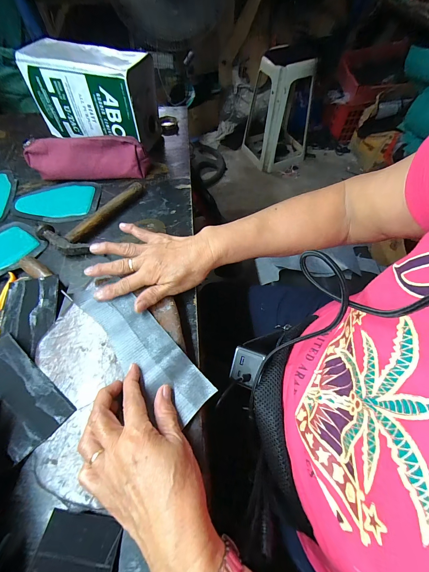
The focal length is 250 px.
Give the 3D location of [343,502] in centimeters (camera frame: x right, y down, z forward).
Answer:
(8.9, 14.9, 18.5)

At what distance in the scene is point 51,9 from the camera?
152.4 cm

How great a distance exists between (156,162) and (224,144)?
155.4cm

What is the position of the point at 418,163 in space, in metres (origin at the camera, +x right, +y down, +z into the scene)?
(0.185, -0.112, 0.227)

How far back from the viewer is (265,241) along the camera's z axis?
32.9 cm

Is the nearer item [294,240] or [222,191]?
[294,240]

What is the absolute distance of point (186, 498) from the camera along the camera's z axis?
0.202 m

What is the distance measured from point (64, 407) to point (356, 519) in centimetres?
27.5

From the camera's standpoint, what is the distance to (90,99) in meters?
0.463

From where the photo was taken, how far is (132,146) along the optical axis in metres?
0.466

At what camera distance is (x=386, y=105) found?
1389 millimetres

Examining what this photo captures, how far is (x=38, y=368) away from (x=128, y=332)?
0.353ft

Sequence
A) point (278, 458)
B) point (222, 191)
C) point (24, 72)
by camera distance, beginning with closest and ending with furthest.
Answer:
1. point (278, 458)
2. point (24, 72)
3. point (222, 191)

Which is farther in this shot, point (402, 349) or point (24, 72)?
point (24, 72)

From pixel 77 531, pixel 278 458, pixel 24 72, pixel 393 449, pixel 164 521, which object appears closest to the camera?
pixel 393 449

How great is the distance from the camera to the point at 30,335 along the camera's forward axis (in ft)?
1.101

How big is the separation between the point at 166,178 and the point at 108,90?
0.180m

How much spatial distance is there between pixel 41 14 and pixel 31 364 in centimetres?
245.2

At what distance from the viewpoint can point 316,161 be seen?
1612 mm

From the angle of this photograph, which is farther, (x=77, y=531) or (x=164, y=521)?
(x=77, y=531)

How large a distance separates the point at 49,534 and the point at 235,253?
327 mm

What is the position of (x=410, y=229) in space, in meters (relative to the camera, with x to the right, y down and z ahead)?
(0.199, -0.058, 0.257)

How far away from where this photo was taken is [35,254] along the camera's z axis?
410 millimetres
